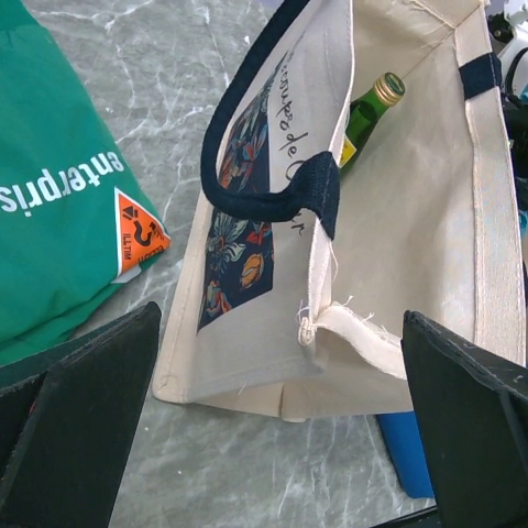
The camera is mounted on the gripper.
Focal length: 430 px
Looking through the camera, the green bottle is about 0.407 m away.
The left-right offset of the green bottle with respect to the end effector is 0.070 m to the right.
